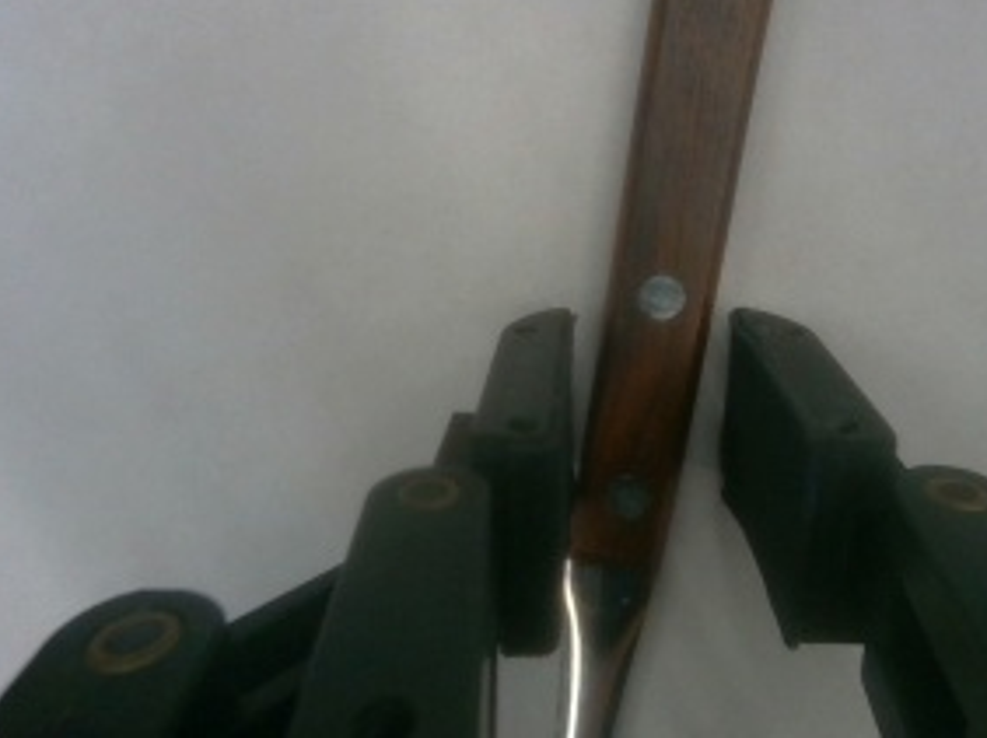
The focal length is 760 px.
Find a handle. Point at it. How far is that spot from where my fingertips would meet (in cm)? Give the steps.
Where the fingertips would meet: pixel (643, 363), depth: about 11.2 cm
Handle: pixel (684, 215), depth: about 8.5 cm
Ahead = object depth - fingertip depth = 8.5 - 11.2 = -2.7 cm
Right of the fingertips: about 0.2 cm
Down from the fingertips: about -1.8 cm
Distance = sqrt(ahead^2 + right^2 + down^2) = sqrt((-2.7)^2 + 0.2^2 + (-1.8)^2) = 3.3 cm
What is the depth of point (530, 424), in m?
0.07
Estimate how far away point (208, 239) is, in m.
0.11
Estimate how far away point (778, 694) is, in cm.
11.2
